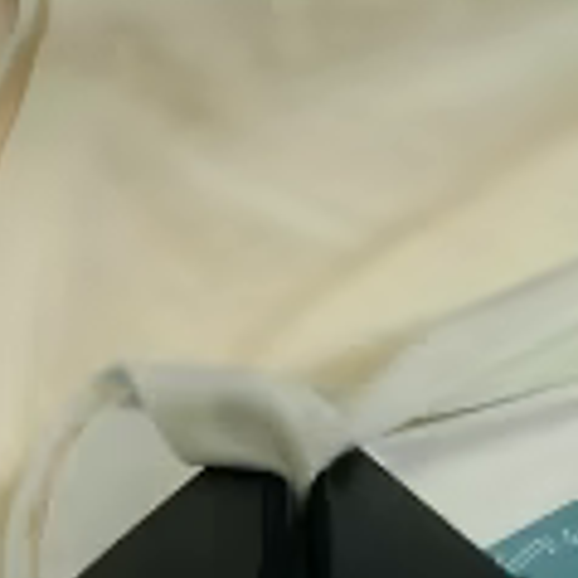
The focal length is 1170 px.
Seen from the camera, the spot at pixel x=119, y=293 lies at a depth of 232 mm.
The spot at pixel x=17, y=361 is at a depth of 220 mm.
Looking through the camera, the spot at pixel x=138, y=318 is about 235 mm away.
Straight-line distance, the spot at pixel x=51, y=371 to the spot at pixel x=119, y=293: 20 mm.
